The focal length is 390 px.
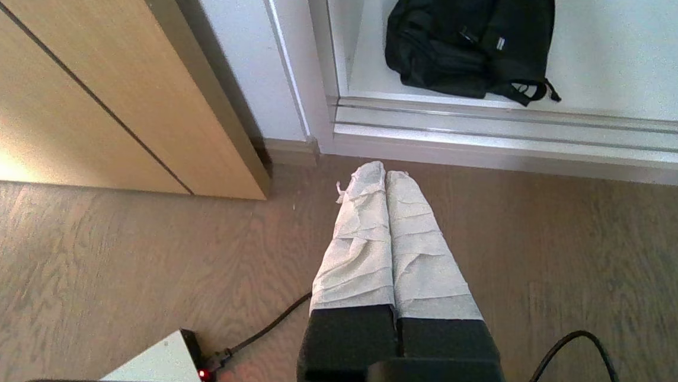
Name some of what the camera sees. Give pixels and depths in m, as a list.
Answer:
- wooden floor (114,271): 0.763 m

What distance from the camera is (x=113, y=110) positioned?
20.66 inches

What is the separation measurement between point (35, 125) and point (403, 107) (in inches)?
24.76

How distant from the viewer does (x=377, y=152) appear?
800 millimetres

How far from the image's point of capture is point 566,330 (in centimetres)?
65.4

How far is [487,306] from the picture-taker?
0.68m

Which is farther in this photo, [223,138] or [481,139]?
[481,139]

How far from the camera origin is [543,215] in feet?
2.43

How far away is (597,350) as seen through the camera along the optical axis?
2.090 ft

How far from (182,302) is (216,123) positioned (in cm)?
38.3

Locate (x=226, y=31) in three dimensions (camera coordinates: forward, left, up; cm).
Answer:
(51.8, 15.0, 21.4)

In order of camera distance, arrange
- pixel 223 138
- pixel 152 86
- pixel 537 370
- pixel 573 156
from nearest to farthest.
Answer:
pixel 152 86
pixel 223 138
pixel 537 370
pixel 573 156

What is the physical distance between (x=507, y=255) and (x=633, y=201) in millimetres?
282

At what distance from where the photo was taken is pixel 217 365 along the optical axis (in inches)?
26.25

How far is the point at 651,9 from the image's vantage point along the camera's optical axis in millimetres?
821

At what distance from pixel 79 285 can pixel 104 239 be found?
0.316 feet

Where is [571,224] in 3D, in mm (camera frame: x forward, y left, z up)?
(731, -451, -65)

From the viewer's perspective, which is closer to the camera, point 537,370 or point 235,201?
point 537,370
